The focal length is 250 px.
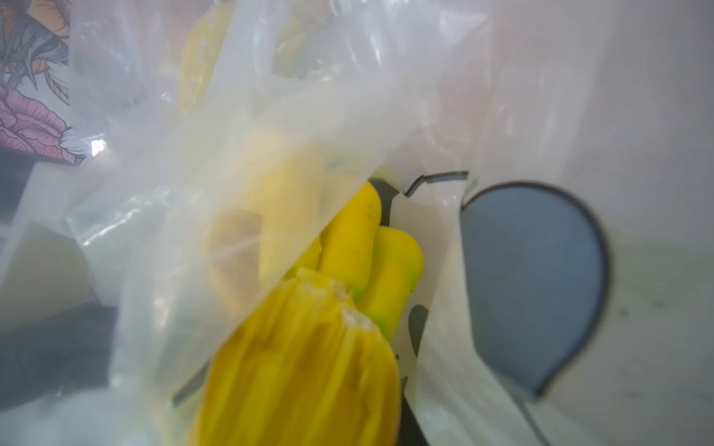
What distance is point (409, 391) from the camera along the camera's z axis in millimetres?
132

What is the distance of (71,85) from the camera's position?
43.6 cm

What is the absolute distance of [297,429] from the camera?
0.195 feet

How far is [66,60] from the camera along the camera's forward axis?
1.394 feet

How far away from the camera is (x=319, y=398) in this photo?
6.3 cm

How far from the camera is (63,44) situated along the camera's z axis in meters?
0.42

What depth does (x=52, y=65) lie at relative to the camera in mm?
423
